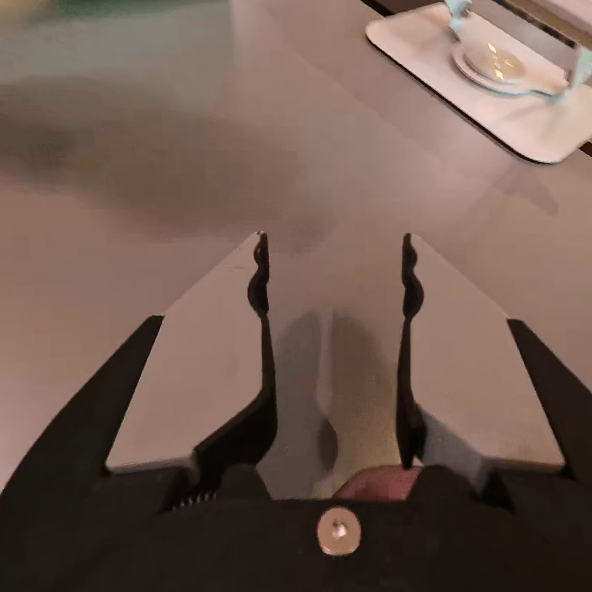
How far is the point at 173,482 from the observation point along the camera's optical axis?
0.209 feet

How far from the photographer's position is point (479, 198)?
26.1 centimetres

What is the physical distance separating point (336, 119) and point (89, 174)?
0.575 feet

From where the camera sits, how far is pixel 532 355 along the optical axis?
0.078 meters

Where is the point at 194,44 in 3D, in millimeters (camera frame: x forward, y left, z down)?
(315, 83, -212)

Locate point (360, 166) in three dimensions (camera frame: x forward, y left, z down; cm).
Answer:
(26.5, -4.8, -9.5)

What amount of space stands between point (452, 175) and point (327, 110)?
112mm

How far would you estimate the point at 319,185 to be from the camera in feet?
0.828

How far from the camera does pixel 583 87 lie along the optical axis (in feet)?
1.135

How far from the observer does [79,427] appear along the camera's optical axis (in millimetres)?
73

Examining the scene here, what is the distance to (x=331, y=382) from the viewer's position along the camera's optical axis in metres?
0.191

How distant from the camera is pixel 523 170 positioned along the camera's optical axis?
0.921ft

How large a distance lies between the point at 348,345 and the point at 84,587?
16.0cm

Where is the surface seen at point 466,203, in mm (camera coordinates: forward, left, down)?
(257, -125, -68)

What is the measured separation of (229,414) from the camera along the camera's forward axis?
0.237 feet

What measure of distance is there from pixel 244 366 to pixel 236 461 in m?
0.018
